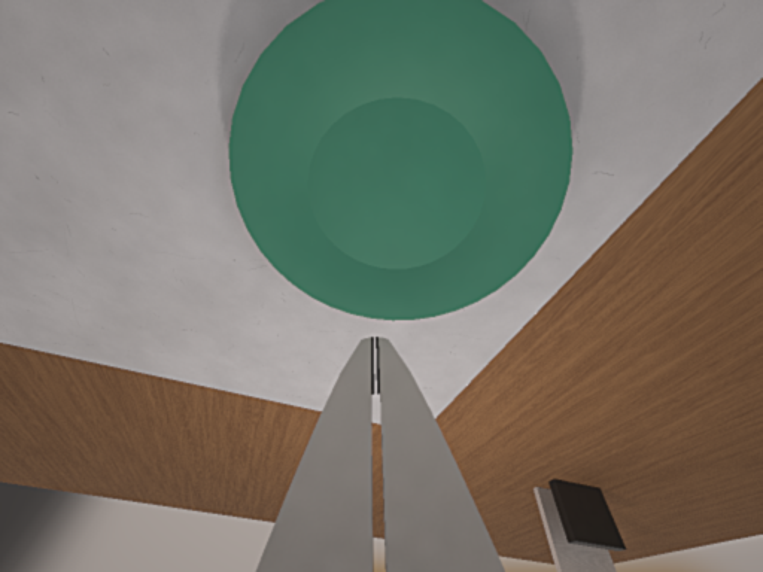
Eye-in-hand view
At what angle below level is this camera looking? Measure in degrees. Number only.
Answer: 50
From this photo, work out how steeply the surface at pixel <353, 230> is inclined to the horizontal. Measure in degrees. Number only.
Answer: 0
